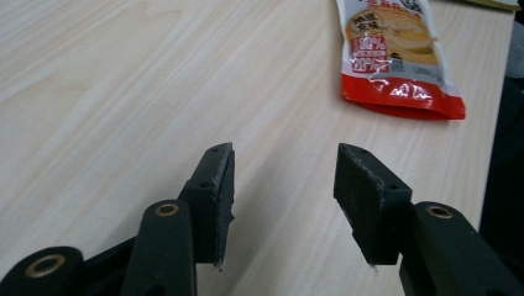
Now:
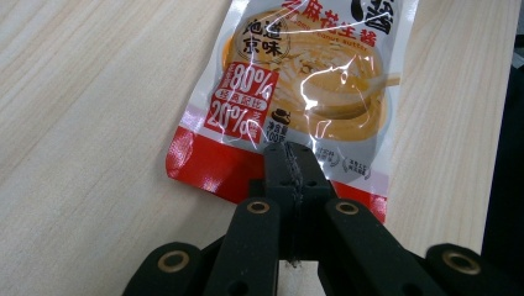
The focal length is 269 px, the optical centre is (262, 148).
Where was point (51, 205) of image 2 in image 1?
[196, 136]
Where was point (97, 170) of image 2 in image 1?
[221, 119]
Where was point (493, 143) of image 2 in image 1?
[491, 131]
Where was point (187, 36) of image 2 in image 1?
[273, 46]
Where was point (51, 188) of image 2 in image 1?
[195, 126]
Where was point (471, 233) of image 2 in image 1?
[475, 190]
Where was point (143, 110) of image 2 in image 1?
[248, 87]
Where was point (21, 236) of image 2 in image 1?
[180, 151]
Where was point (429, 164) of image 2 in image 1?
[441, 140]
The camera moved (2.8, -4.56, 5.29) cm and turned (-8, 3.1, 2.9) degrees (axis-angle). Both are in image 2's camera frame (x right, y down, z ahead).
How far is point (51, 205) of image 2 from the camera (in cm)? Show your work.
Match in image 1: (196, 136)
Lens distortion: small
With the camera's turn undone = (196, 136) rotated by (8, -3.1, -2.9) degrees = (178, 101)
Parallax in x = 178 − 51 = 127 px
Pixels from centre = 178 − 262 = -84 px
Depth = (focal length × move right − pixels from centre × move ahead) ÷ parallax = (269 × 2.8 − (-84) × 5.29) ÷ 127 = (753.2 − (-444.36)) ÷ 127 = 1197.56 ÷ 127 = 9.4 cm
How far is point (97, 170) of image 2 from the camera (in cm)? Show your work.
Match in image 1: (221, 119)
Lens distortion: small
With the camera's turn undone = (221, 119) rotated by (8, -3.1, -2.9) degrees = (202, 82)
Parallax in x = 202 − 97 = 105 px
Pixels from centre = 202 − 262 = -60 px
Depth = (focal length × move right − pixels from centre × move ahead) ÷ parallax = (269 × 2.8 − (-60) × 5.29) ÷ 105 = (753.2 − (-317.4)) ÷ 105 = 1070.6 ÷ 105 = 10.2 cm
